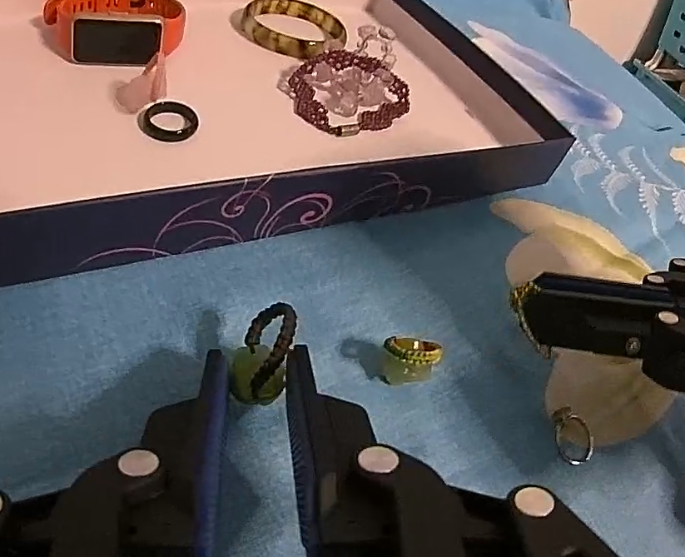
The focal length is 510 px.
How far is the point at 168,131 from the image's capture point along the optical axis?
183 millimetres

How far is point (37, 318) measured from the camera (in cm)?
12.5

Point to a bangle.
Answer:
(292, 25)

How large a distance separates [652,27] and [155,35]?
3.378 feet

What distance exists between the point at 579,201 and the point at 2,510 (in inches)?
11.03

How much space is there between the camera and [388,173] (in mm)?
174

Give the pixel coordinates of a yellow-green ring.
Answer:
(409,356)

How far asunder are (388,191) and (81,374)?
12.0 cm

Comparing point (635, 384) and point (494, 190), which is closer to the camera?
point (635, 384)

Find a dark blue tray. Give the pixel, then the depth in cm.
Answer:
[166, 237], 14.5 cm

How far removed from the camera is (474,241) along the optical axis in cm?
20.9

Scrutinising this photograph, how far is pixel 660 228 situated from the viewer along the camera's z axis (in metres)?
0.277

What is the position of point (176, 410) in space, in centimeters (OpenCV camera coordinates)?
(-3.3, 2.7, 9.7)

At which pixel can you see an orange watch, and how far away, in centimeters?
(111,27), 18.8 centimeters

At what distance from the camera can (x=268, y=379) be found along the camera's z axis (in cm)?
12.8

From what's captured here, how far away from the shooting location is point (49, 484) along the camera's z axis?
0.335 feet

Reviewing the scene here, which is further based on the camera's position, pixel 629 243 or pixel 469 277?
pixel 629 243

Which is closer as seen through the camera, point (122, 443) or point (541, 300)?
point (122, 443)

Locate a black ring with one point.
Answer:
(171, 122)

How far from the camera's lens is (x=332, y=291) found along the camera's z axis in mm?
168

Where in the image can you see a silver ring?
[573, 435]

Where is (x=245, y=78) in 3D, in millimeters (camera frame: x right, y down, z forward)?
(-44, -95, 226)

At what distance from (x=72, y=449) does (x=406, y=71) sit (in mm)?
264
